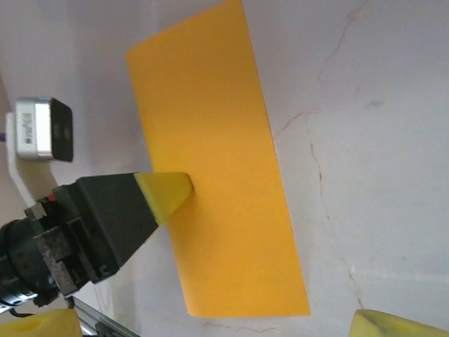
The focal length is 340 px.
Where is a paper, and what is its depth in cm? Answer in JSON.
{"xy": [194, 76], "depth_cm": 23.5}
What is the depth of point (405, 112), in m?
0.142
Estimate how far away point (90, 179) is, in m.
0.201
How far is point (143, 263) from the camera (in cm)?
38.9
